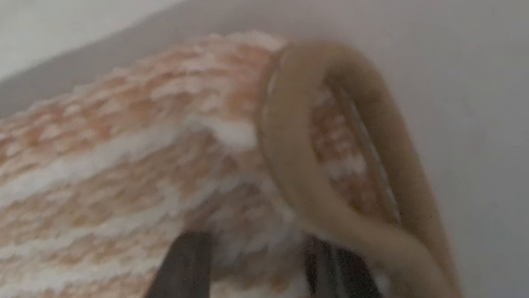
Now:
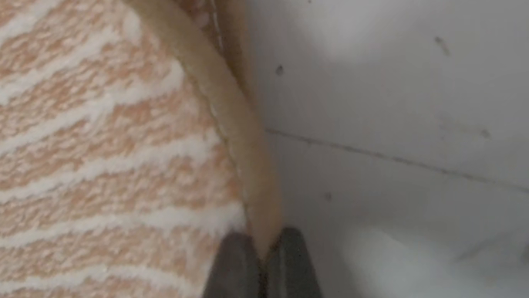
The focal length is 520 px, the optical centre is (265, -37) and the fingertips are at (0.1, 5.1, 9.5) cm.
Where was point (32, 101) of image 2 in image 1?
[103, 292]
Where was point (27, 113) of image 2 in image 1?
out of view
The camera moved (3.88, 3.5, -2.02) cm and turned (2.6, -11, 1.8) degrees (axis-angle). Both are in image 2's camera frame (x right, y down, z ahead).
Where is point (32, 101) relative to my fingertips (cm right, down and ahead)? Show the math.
In image 1: (103, 292)
Lens distortion: small
With the camera's turn undone = (103, 292) rotated by (-2.6, 11, -1.8) degrees = (215, 316)
Parallax in y = 316 − 101 = 215 px
Pixels from centre = 316 − (-37) = 353 px
Depth = (focal length × move down − pixels from centre × move ahead) ÷ parallax = (520 × 3.5 − 353 × (-2.02)) ÷ 215 = (1820 − (-713.06)) ÷ 215 = 2533.06 ÷ 215 = 11.8 cm
Right of the camera ≈ -5.3 cm
Down from the camera ≈ 2.9 cm
Offset = (right, down, depth) − fingertips = (-5.3, 2.9, 11.8) − (0.1, 5.1, 9.5) = (-5.4, -2.2, 2.3) cm
Would the fingertips close on that exact spot? no
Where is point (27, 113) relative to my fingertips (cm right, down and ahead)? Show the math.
In image 1: out of view, so can't triangulate
Estimated depth ≈ 12.5 cm
Right of the camera ≈ -5.7 cm
Down from the camera ≈ 3.4 cm
Offset = (right, down, depth) − fingertips = (-5.7, 3.4, 12.5) − (0.1, 5.1, 9.5) = (-5.8, -1.7, 3.0) cm
Would the fingertips close on that exact spot? no
